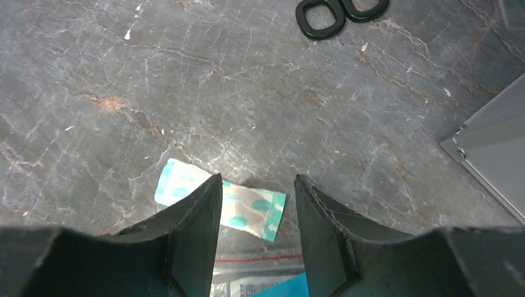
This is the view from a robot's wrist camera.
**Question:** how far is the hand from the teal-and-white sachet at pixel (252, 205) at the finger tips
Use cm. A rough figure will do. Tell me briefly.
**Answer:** From the fingertips, the distance to the teal-and-white sachet at pixel (252, 205) comes to 3 centimeters.

